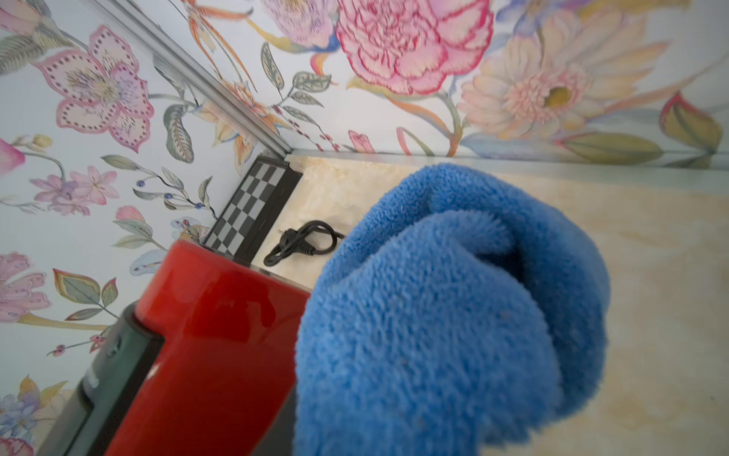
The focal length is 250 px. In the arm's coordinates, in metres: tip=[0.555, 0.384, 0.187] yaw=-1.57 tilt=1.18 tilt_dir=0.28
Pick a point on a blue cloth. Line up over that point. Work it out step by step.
Blue cloth: pixel (393, 387)
Spot straight below the gripper: (474, 395)
Error right in the image ≈ 0.032 m (measured in the arm's xy plane; from this camera angle, the point appears left of the landing spot)
Error up in the image ≈ -0.011 m (measured in the arm's xy plane; from this camera angle, the point appears above the landing spot)
Image right, in the arm's axes = (cos(yaw), sin(yaw)) = (cos(-1.57), sin(-1.57)) = (0.001, -1.000)
Image up, in the arm's axes = (-sin(yaw), cos(yaw)) = (1.000, 0.001)
Move = error right * image right + error up * image up = 0.032 * (0.001, -1.000) + (-0.011) * (1.000, 0.001) = (-0.011, -0.032) m
New position = tip + move = (0.555, 0.384) + (-0.011, -0.032) = (0.544, 0.352) m
Length of the move = sqrt((-0.011)^2 + (-0.032)^2) = 0.034 m
Lined up already (within 0.02 m)? 0.034 >= 0.02, so no
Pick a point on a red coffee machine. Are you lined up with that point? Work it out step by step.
Red coffee machine: pixel (185, 387)
Spot straight below the gripper: (474, 395)
Error right in the image ≈ -0.147 m
Error up in the image ≈ 0.000 m
Image right, in the arm's axes = (cos(yaw), sin(yaw)) = (cos(-1.57), sin(-1.57)) = (0.001, -1.000)
Image up, in the arm's axes = (-sin(yaw), cos(yaw)) = (1.000, 0.001)
Move = error right * image right + error up * image up = -0.147 * (0.001, -1.000) + 0.000 * (1.000, 0.001) = (0.000, 0.147) m
New position = tip + move = (0.555, 0.384) + (0.000, 0.147) = (0.555, 0.531) m
Length of the move = sqrt(0.000^2 + 0.147^2) = 0.147 m
Lined up (within 0.02 m)? 0.147 >= 0.02, so no
